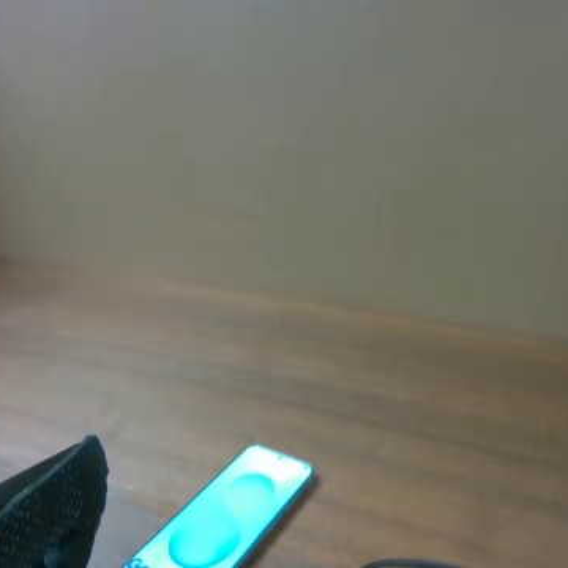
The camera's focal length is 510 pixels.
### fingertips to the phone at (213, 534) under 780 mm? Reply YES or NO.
YES.

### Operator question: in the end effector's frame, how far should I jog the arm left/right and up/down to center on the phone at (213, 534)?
101 mm left and 241 mm down.

